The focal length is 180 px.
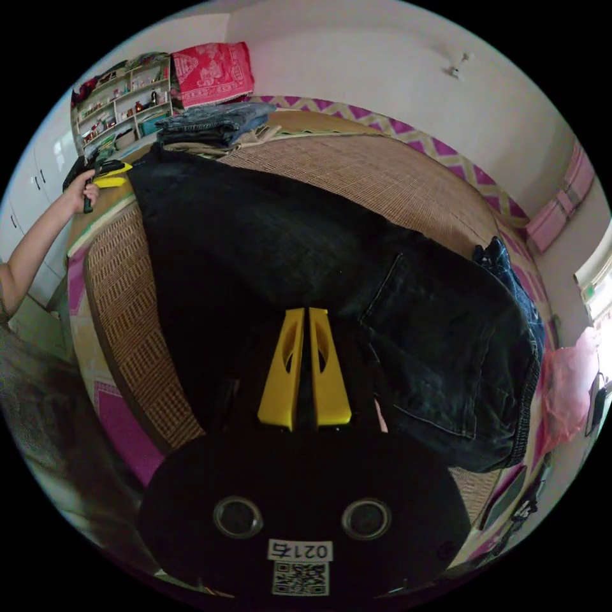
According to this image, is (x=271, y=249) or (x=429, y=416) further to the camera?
(x=271, y=249)

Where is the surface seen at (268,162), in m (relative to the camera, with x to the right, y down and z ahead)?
(-0.098, -0.372, 0.358)

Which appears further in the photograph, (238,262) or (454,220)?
(454,220)

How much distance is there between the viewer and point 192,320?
0.553 feet

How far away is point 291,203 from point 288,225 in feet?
0.189

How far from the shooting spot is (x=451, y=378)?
0.157 metres

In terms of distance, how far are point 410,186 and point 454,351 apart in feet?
1.752

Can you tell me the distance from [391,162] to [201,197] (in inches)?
28.17

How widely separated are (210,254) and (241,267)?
1.96 inches

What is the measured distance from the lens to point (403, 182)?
0.438m

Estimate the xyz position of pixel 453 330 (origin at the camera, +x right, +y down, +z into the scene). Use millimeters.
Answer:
(180, 24, 180)

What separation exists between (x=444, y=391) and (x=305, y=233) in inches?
10.05

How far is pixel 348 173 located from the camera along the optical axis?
384mm

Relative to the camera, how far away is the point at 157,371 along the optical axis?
14.8 cm

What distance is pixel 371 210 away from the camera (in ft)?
1.008

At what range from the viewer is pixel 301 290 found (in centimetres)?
19.3

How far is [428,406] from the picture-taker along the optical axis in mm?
145

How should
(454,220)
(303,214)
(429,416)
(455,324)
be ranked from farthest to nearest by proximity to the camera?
1. (454,220)
2. (303,214)
3. (455,324)
4. (429,416)

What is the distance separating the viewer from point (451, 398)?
0.147 meters

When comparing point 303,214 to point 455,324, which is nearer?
point 455,324

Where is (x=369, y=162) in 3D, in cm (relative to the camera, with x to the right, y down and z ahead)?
(21.1, -50.4, 47.1)

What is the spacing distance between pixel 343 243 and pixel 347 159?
17.72 inches

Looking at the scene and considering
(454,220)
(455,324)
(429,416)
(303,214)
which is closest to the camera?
(429,416)
